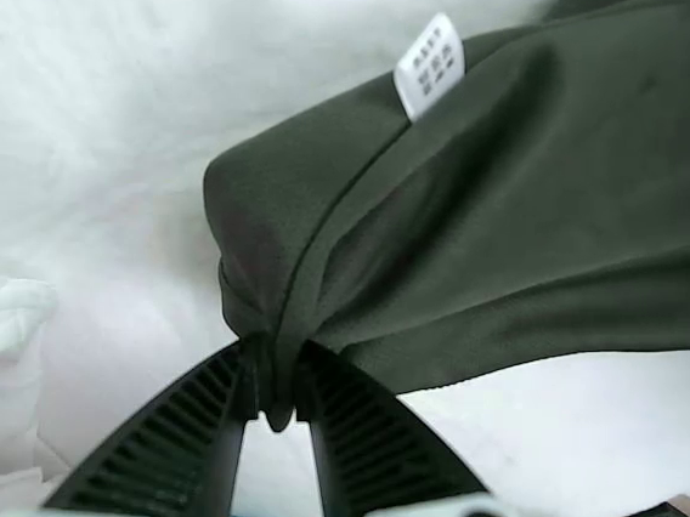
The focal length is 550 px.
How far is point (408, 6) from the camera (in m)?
0.141
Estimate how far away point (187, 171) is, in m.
0.157
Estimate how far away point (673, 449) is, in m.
0.220
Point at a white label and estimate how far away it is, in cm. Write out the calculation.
Pixel: (430, 64)
Edges: (403, 103), (457, 35)
Size in the image = √((457 - 403)² + (103 - 35)²) = 87 px
Actual size ≈ 2.0 cm
Distance = focal length · actual size / size in the image = 550 · 2.0 / 87 = 12.6 cm
